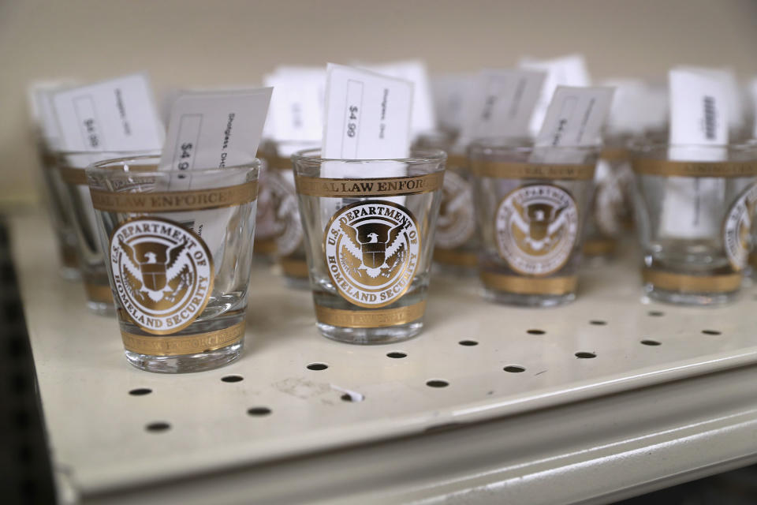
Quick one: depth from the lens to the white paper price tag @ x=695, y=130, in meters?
That's 0.382 m.
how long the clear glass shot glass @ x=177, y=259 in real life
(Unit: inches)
2.3 in, roughly.
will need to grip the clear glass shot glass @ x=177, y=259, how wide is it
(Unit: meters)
That'd be about 0.040 m.
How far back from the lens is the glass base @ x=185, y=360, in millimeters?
Roughly 313 mm from the viewpoint.
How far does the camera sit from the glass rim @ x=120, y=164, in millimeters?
329 mm from the camera.
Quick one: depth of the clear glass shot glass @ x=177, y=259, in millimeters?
302 mm.
